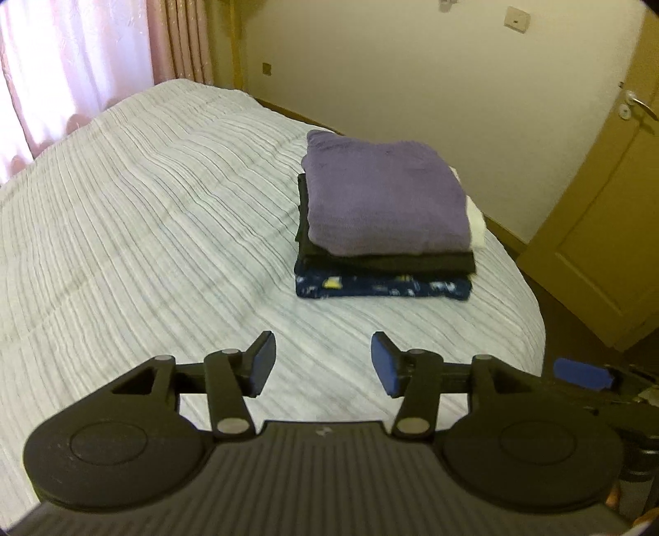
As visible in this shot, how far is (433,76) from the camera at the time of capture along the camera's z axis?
1143mm

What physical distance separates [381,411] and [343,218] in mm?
278

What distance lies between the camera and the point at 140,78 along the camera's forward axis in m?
1.187

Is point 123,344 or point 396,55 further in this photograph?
point 396,55

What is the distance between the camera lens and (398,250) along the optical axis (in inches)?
17.29

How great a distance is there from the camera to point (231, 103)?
35.09 inches

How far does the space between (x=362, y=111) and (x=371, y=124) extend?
87mm

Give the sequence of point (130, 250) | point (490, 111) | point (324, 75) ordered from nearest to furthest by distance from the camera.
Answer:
point (130, 250) < point (490, 111) < point (324, 75)

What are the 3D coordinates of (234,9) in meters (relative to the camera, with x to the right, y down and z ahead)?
(-0.545, -1.480, 1.298)

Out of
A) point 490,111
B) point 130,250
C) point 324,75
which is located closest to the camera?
point 130,250

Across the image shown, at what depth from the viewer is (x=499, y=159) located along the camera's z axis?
1214 millimetres

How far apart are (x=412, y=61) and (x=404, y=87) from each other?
14.8 centimetres

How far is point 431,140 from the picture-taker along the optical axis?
1.391 metres

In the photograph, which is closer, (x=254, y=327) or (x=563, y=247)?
(x=254, y=327)

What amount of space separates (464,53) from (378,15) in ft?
1.422

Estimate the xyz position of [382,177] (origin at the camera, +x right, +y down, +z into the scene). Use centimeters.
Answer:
(8.7, -12.7, 45.5)

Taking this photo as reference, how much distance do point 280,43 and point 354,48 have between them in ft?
1.671

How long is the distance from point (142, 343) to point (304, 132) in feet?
2.169

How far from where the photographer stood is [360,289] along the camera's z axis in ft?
1.638

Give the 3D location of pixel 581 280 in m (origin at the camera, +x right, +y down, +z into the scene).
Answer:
(1.243, 0.102, 1.097)

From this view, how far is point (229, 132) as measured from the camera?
30.73 inches

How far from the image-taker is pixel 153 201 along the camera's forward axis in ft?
2.017

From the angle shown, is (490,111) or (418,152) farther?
(490,111)
